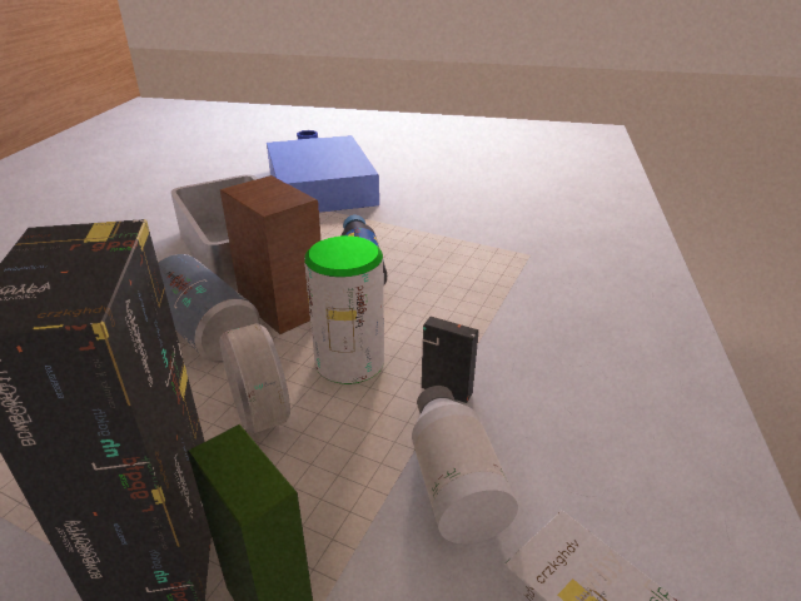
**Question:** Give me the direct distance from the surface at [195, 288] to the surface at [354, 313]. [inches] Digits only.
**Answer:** 6.6

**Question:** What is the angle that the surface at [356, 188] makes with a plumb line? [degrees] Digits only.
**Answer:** 0

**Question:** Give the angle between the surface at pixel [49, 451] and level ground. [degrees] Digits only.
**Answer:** 90

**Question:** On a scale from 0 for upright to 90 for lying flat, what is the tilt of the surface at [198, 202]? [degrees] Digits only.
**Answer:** 0

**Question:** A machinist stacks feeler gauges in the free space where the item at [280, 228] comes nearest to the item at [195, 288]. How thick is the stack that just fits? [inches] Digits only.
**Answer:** 0.8

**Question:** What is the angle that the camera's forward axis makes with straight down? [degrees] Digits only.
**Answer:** 56

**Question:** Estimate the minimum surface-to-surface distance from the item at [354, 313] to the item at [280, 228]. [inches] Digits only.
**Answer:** 2.0

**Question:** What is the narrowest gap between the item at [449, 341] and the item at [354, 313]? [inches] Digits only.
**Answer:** 1.7

